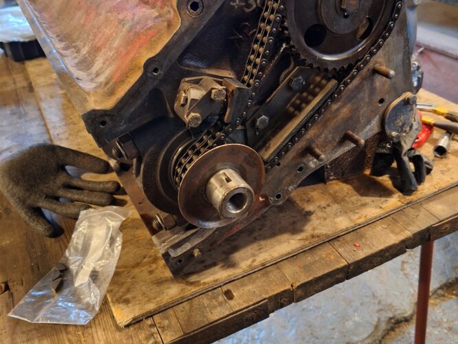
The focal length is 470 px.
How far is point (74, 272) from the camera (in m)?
0.527
